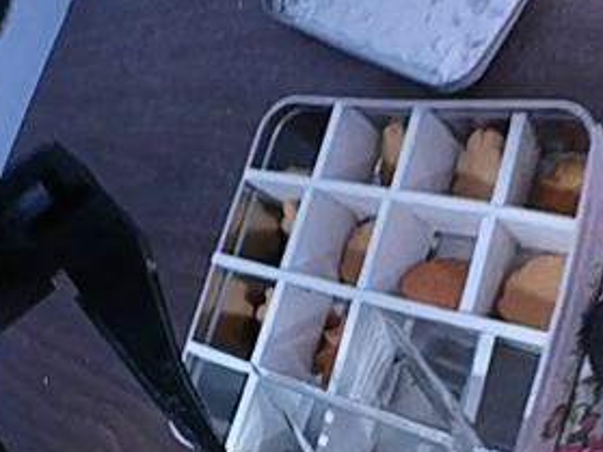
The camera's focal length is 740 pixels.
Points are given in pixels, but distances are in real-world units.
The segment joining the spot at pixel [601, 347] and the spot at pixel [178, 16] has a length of 43.0 centimeters.
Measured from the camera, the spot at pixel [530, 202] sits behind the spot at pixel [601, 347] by 4.2 centimeters.
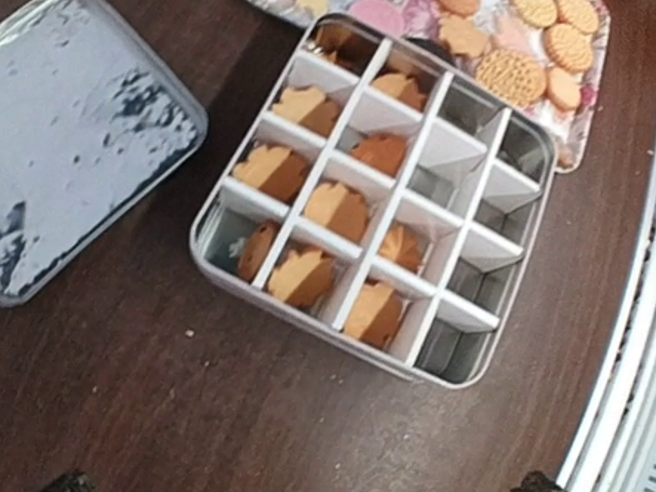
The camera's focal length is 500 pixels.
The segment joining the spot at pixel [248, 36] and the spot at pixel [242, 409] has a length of 25.6 centimeters.
